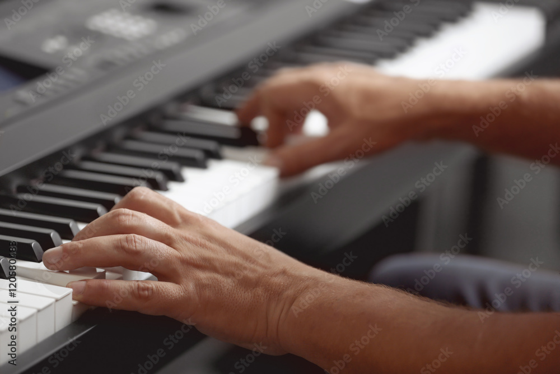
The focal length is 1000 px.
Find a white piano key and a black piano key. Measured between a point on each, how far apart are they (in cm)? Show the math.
White piano key: pixel (57, 276), depth ≈ 65.2 cm
Black piano key: pixel (76, 194), depth ≈ 75.6 cm
Offset across the image ≈ 5.4 cm
Depth offset = 75.6 - 65.2 = 10.4 cm
Straight-line distance = √(offset across the image² + depth offset²) = √(5.4² + 10.4²) = 11.7 cm
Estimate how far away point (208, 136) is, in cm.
89.5
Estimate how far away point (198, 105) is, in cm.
96.0
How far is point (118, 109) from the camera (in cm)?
84.8
